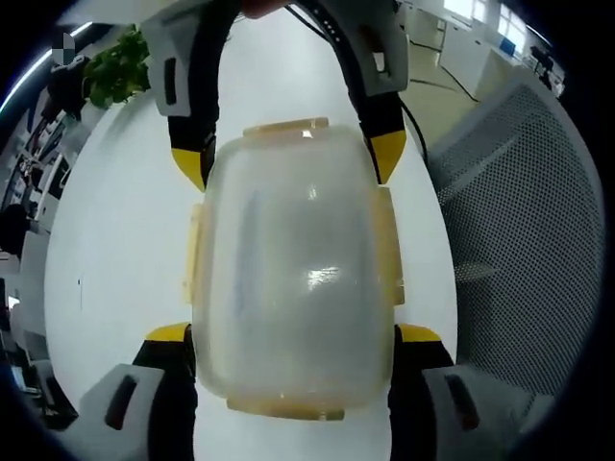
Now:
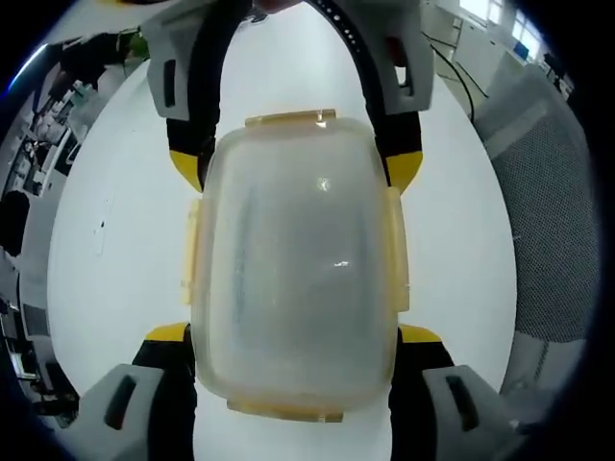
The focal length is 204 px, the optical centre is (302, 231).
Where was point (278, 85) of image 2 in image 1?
hidden
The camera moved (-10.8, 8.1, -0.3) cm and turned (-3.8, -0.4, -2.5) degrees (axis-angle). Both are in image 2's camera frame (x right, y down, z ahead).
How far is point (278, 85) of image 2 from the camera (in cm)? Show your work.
Same point in image 1: hidden, so can't triangulate
Depth ≈ 23.9 cm
